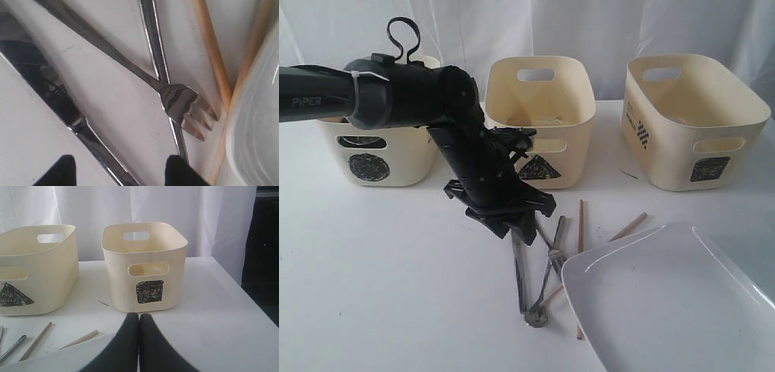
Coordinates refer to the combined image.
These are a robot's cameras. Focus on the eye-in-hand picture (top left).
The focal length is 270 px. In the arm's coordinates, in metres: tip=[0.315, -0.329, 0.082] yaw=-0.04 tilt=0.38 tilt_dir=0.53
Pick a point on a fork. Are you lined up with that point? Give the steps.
Fork: at (107, 50)
Spot straight below the gripper: (95, 143)
Error right in the picture: about 0.007 m
Error up in the picture: about 0.054 m
Picture right, in the arm's axes = (cos(yaw), sin(yaw)) = (cos(-0.04), sin(-0.04)) = (0.999, -0.040)
Picture up, in the arm's axes = (-sin(yaw), cos(yaw)) = (0.040, 0.999)
Move = error right * picture right + error up * picture up = 0.007 * (0.999, -0.040) + 0.054 * (0.040, 0.999) = (0.009, 0.054) m
Goal = tip + move = (0.315, -0.329) + (0.009, 0.054) = (0.324, -0.275) m
Distance to move = sqrt(0.009^2 + 0.054^2) = 0.055 m
Lined up (within 0.02 m)? 0.055 >= 0.02, so no
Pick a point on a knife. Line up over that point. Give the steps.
Knife: at (35, 75)
Spot straight below the gripper: (95, 143)
Error right in the picture: about -0.033 m
Error up in the picture: about 0.041 m
Picture right, in the arm's axes = (cos(yaw), sin(yaw)) = (cos(-0.04), sin(-0.04)) = (0.999, -0.040)
Picture up, in the arm's axes = (-sin(yaw), cos(yaw)) = (0.040, 0.999)
Move = error right * picture right + error up * picture up = -0.033 * (0.999, -0.040) + 0.041 * (0.040, 0.999) = (-0.031, 0.042) m
Goal = tip + move = (0.315, -0.329) + (-0.031, 0.042) = (0.284, -0.287) m
Distance to move = sqrt((-0.031)^2 + 0.042^2) = 0.052 m
Lined up before the move (within 0.02 m)? 0.052 >= 0.02, so no
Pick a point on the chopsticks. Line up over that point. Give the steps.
Chopsticks: at (210, 42)
Spot straight below the gripper: (95, 143)
Error right in the picture: about 0.074 m
Error up in the picture: about 0.060 m
Picture right, in the arm's axes = (cos(yaw), sin(yaw)) = (cos(-0.04), sin(-0.04)) = (0.999, -0.040)
Picture up, in the arm's axes = (-sin(yaw), cos(yaw)) = (0.040, 0.999)
Move = error right * picture right + error up * picture up = 0.074 * (0.999, -0.040) + 0.060 * (0.040, 0.999) = (0.076, 0.057) m
Goal = tip + move = (0.315, -0.329) + (0.076, 0.057) = (0.391, -0.272) m
Distance to move = sqrt(0.076^2 + 0.057^2) = 0.095 m
Lined up before the move (within 0.02 m)? 0.095 >= 0.02, so no
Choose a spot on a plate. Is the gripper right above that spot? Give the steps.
Plate: at (269, 120)
Spot straight below the gripper: (95, 143)
Error right in the picture: about 0.122 m
Error up in the picture: about 0.008 m
Picture right, in the arm's axes = (cos(yaw), sin(yaw)) = (cos(-0.04), sin(-0.04)) = (0.999, -0.040)
Picture up, in the arm's axes = (-sin(yaw), cos(yaw)) = (0.040, 0.999)
Move = error right * picture right + error up * picture up = 0.122 * (0.999, -0.040) + 0.008 * (0.040, 0.999) = (0.122, 0.003) m
Goal = tip + move = (0.315, -0.329) + (0.122, 0.003) = (0.437, -0.326) m
Distance to move = sqrt(0.122^2 + 0.003^2) = 0.122 m
Lined up (within 0.02 m)? 0.122 >= 0.02, so no
